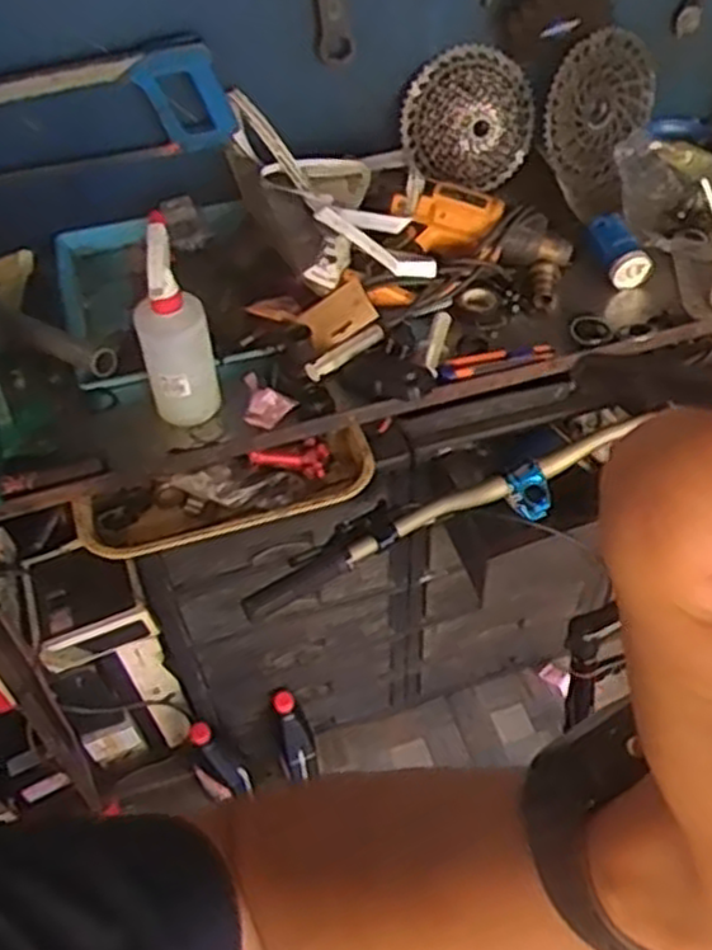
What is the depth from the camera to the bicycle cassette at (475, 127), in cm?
124.5
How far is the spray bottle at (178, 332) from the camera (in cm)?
93.6
